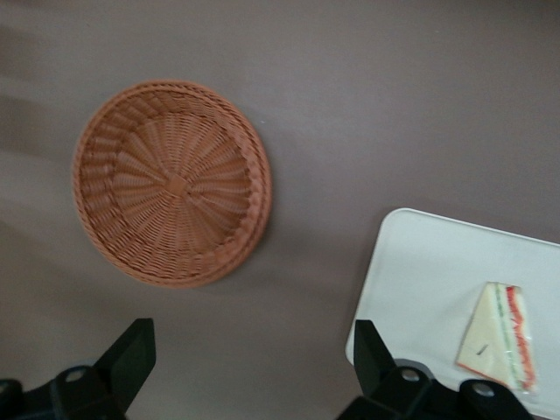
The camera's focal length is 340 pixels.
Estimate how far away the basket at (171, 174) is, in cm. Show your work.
True span ≈ 29.0 cm
Opposite edges: (171, 80), (171, 287)
Apparent span = 287 − 80 = 207 px
Depth = focal length × true span / apparent span = 340 × 29.0 / 207 = 47.6 cm
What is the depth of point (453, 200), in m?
0.49
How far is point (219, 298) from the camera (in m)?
0.55
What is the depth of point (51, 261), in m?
0.57
